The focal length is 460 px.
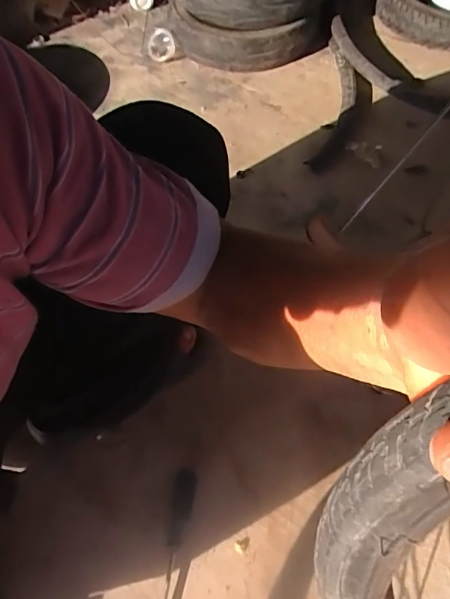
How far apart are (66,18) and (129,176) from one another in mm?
1252

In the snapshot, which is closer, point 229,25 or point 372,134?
point 372,134

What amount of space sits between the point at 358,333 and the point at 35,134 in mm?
185

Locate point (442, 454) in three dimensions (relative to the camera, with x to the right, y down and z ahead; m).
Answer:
(0.048, 0.034, 0.105)

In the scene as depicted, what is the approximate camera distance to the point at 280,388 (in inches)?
27.07

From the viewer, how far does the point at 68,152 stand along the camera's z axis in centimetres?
24.4

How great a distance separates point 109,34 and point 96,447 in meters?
1.114

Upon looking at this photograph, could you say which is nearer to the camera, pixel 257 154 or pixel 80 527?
pixel 80 527

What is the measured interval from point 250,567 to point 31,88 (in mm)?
598

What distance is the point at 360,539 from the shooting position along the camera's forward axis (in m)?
0.171

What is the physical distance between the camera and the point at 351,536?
6.85 inches

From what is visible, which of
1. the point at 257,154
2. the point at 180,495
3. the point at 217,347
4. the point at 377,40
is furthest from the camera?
the point at 377,40

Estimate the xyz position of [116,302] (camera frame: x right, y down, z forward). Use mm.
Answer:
(-75, 2, 314)

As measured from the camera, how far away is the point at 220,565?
598 millimetres

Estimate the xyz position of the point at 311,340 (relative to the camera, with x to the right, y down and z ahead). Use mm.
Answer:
(45, 21, 238)

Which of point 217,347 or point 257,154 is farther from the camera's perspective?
point 257,154

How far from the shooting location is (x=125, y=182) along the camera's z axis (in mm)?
275

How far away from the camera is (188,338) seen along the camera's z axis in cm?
71.1

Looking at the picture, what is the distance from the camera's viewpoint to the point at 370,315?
7.07 inches

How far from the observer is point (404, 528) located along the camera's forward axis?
0.155 meters

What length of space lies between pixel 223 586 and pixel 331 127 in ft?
2.953

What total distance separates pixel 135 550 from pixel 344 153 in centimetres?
82.0

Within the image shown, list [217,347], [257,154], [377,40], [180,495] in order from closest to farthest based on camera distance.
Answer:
[180,495] → [217,347] → [257,154] → [377,40]
